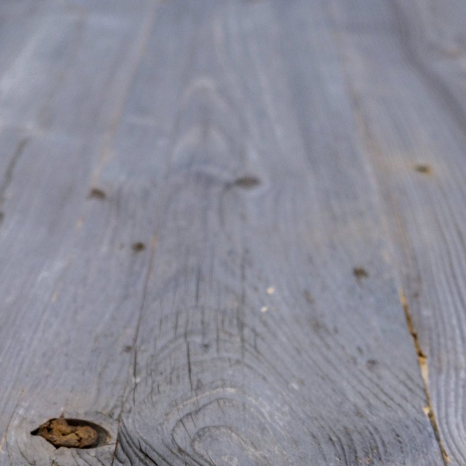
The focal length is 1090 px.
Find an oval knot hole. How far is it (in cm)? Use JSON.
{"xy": [72, 433], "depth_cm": 41.6}
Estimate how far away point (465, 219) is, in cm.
53.1
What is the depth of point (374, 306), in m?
0.477
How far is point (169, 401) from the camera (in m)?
0.427
